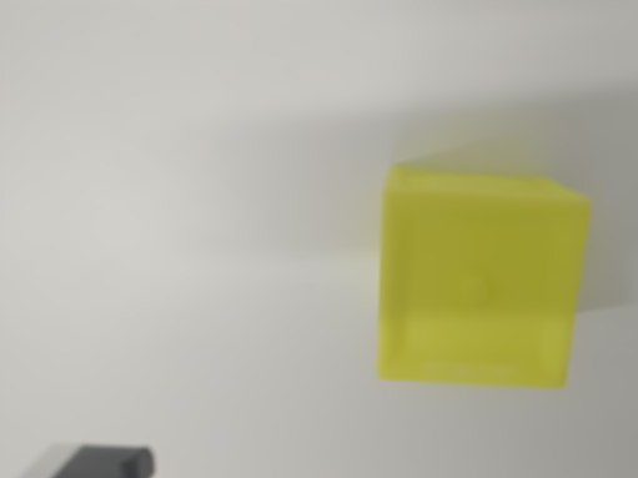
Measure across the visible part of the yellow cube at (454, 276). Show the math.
Physical size: about 5.4 cm
Opposite edges: (381, 271), (578, 285)
Apparent size = sqrt((578 - 381)^2 + (285 - 271)^2) = 197 px
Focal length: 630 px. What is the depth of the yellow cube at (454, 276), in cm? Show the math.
Distance from the camera = focal length * physical size / apparent size = 630 * 5.4 / 197 = 17.3 cm
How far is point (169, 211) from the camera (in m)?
0.217
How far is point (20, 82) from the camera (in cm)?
20.5
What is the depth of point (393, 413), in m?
0.240
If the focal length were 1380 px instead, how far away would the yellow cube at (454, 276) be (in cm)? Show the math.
Distance from the camera = focal length * physical size / apparent size = 1380 * 5.4 / 197 = 37.8 cm
